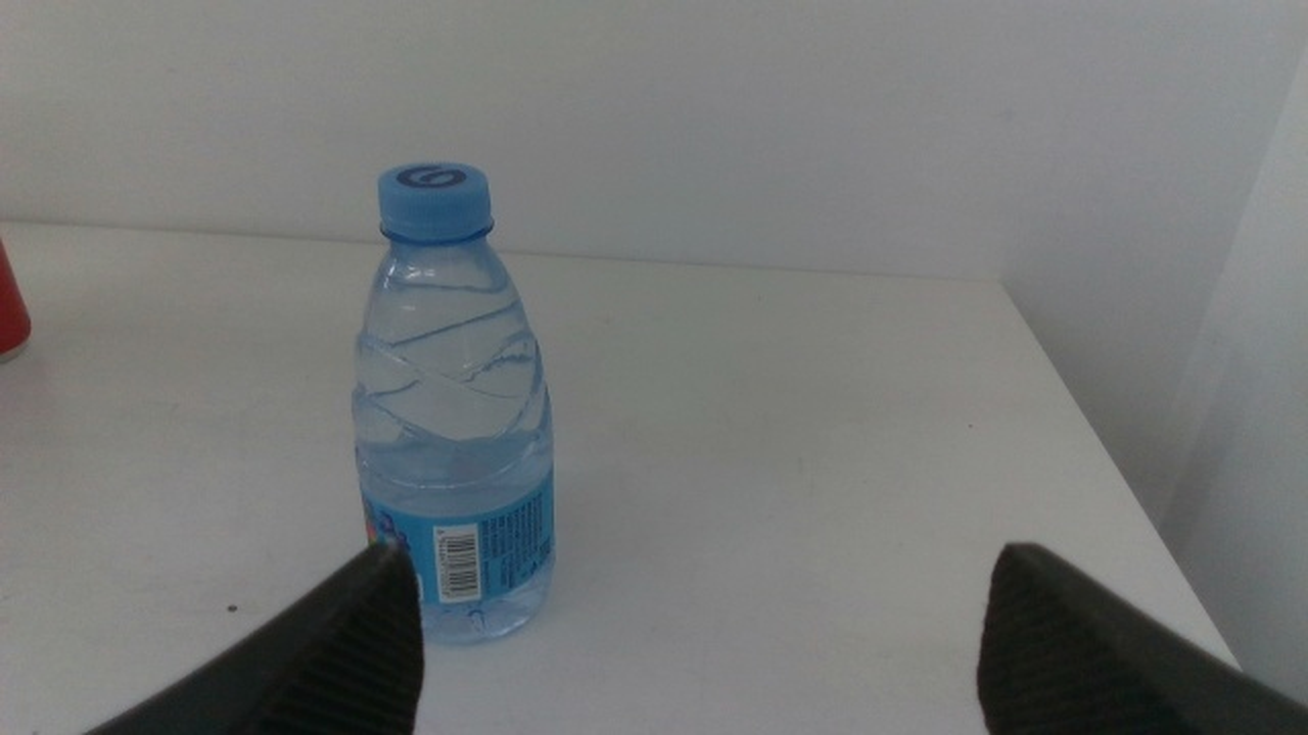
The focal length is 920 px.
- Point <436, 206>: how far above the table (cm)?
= 16.9
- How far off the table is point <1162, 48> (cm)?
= 16.6
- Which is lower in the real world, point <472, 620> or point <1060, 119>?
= point <472, 620>
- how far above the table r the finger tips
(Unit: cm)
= 17.6
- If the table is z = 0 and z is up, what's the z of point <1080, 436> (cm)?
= 0.0
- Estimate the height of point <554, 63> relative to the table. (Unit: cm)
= 12.9
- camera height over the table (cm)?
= 26.2
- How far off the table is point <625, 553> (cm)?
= 0.0
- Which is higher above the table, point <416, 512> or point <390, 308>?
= point <390, 308>
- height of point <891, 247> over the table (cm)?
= 2.3
